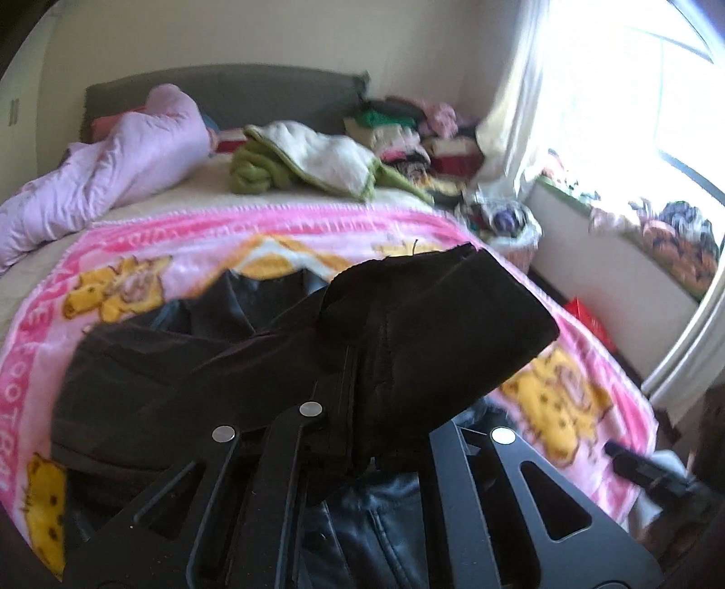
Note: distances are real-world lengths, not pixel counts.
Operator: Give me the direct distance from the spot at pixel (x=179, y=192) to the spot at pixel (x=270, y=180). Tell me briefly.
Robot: Around 32.9 cm, point to point.
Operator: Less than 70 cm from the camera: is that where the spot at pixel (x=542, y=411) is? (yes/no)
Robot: yes
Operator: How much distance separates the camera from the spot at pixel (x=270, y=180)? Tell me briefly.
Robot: That's 82.5 cm.
